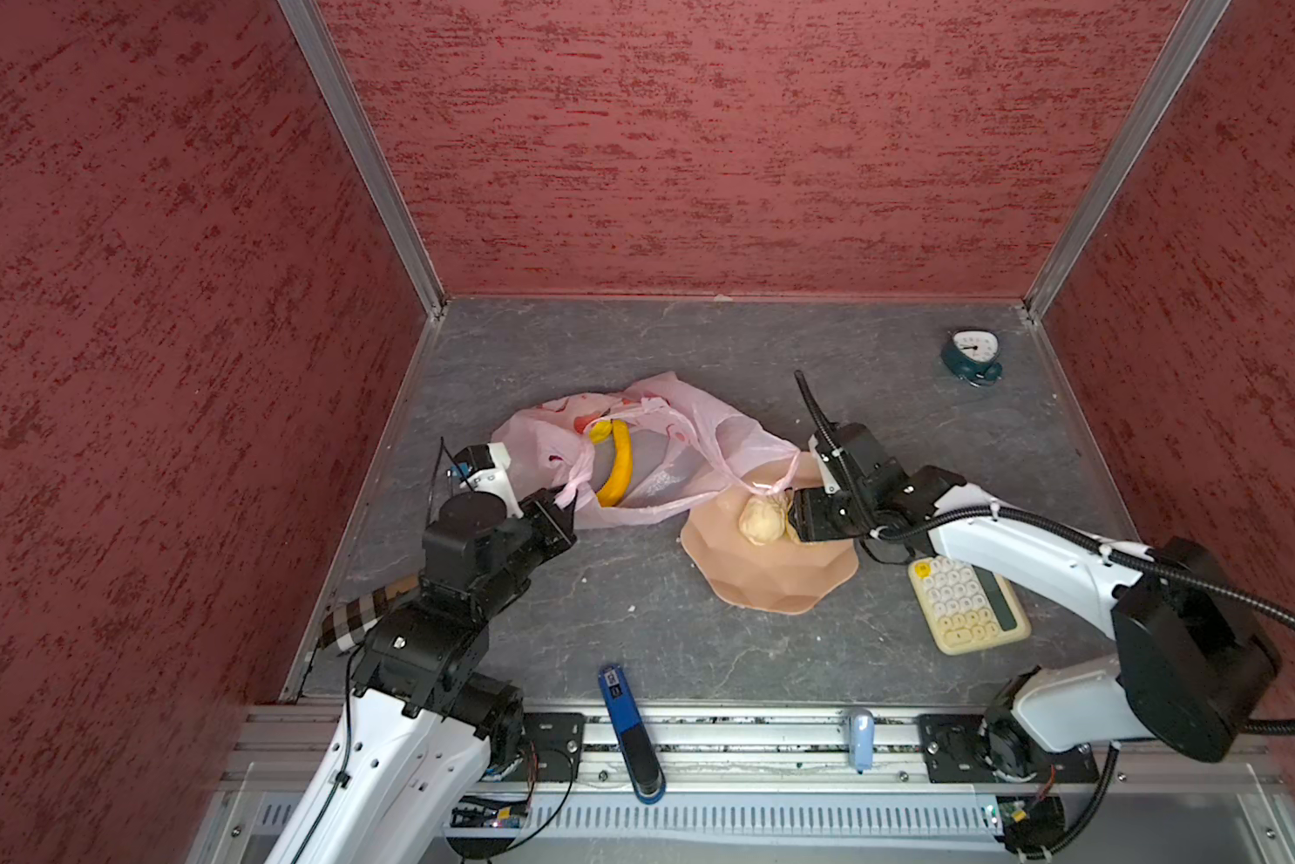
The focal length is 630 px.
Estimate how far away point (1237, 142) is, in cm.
81.0
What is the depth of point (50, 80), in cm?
53.6
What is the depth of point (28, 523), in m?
0.522
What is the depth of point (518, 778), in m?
0.728
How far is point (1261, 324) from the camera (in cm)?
77.1
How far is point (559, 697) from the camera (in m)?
0.794
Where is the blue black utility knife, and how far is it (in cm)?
(646, 777), 69.4 cm
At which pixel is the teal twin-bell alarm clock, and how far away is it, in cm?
(972, 356), 110.1 cm
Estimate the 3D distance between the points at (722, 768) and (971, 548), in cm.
41.7
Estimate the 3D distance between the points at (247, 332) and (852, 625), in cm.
85.6
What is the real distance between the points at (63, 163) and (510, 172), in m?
0.569
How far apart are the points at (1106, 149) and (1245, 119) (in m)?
0.227
